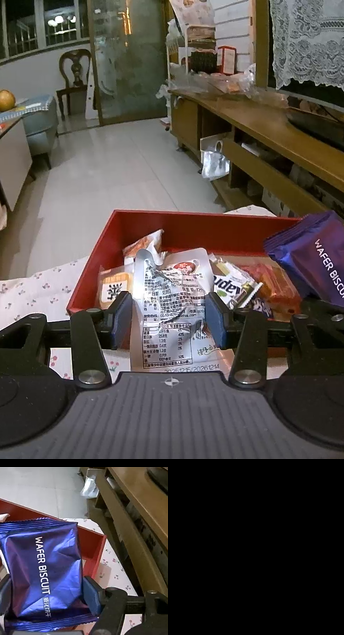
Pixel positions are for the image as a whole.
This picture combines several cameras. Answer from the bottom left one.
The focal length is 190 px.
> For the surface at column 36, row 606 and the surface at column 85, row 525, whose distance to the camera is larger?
surface at column 85, row 525
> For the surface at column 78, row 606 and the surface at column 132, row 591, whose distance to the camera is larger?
surface at column 132, row 591
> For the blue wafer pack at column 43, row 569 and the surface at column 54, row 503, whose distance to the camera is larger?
surface at column 54, row 503
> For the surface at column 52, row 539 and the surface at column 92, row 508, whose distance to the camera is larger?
surface at column 92, row 508
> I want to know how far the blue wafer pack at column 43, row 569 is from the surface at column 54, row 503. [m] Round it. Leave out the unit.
0.99
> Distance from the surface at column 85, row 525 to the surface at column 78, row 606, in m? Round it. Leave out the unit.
0.37
